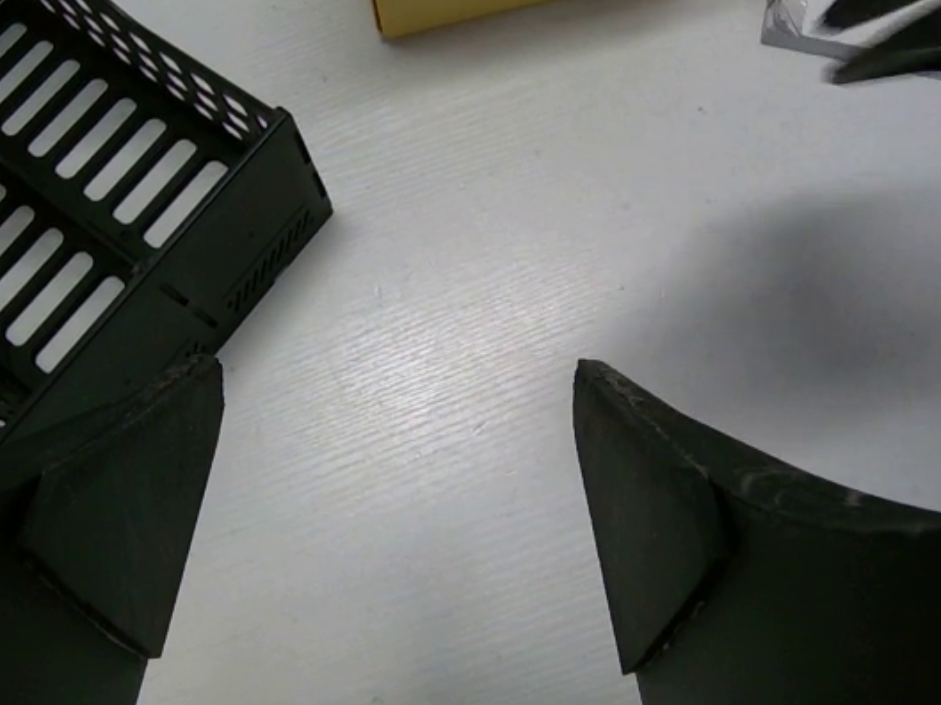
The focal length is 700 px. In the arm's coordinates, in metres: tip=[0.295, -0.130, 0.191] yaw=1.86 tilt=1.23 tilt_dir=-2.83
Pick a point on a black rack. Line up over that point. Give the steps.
Black rack: pixel (41, 219)
Spot straight below the gripper: (429, 469)
Error right in the image ≈ -0.211 m
Error up in the image ≈ 0.130 m
Image right, in the arm's axes = (cos(yaw), sin(yaw)) = (cos(1.86), sin(1.86)) = (-0.285, 0.958)
Image up, in the arm's axes = (-sin(yaw), cos(yaw)) = (-0.958, -0.285)
Move = error right × image right + error up × image up = -0.211 × (-0.285, 0.958) + 0.130 × (-0.958, -0.285) = (-0.064, -0.239) m
Target = tip + move = (0.295, -0.130) + (-0.064, -0.239) = (0.231, -0.369) m
Length of the move = √((-0.064)² + (-0.239)²) = 0.247 m
Lined up before moving (within 0.02 m)? 0.247 ≥ 0.02, so no
